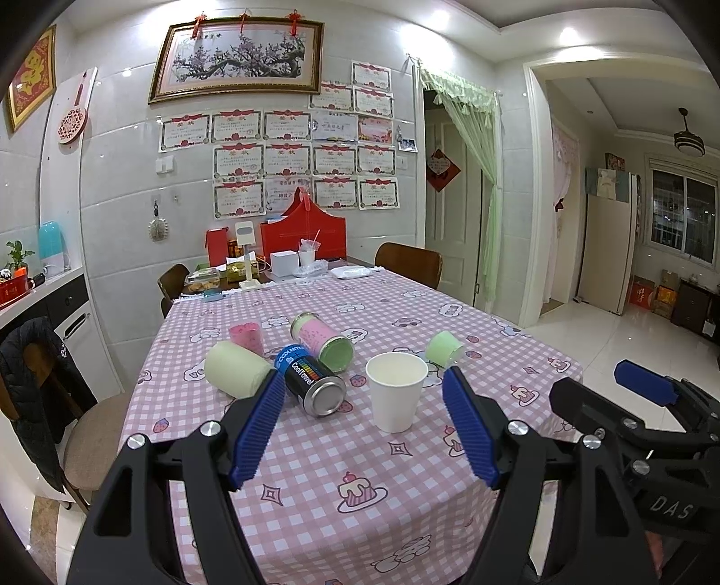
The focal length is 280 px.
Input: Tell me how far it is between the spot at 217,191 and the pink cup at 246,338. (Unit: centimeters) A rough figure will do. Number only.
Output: 111
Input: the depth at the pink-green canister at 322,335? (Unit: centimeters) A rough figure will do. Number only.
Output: 45
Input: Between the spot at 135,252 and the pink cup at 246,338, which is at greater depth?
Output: spot at 135,252
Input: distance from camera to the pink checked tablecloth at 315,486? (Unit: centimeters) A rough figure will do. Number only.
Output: 25
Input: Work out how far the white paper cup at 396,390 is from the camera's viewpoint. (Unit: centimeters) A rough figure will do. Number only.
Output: 29
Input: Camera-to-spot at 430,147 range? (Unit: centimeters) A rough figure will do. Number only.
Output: 235
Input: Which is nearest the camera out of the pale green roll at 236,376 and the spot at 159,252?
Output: pale green roll at 236,376
